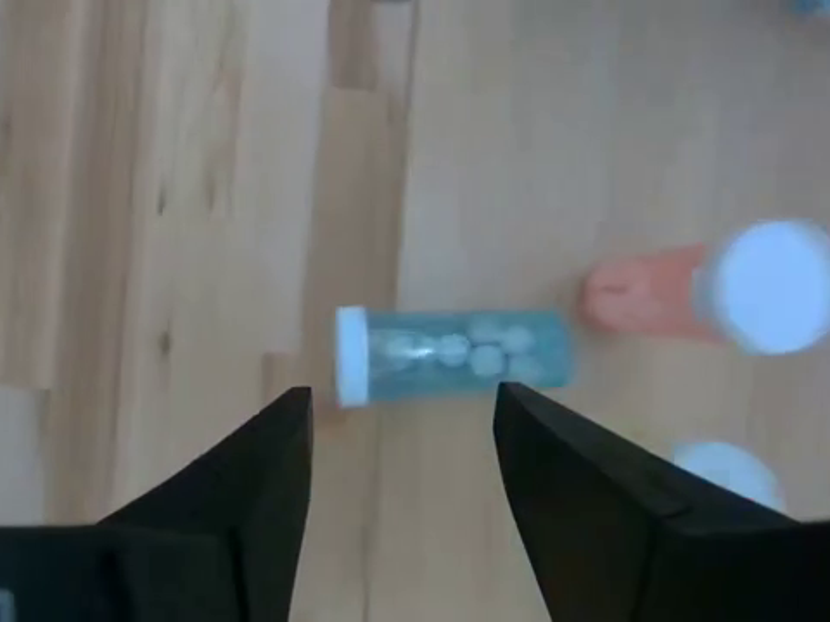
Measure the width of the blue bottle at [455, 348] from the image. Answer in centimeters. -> 2.3
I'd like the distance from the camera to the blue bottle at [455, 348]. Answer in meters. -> 0.156
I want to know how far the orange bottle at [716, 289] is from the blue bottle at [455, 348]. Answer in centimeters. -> 6.4
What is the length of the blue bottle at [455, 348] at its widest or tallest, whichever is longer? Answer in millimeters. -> 69
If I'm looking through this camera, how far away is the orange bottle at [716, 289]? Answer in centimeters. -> 11.2
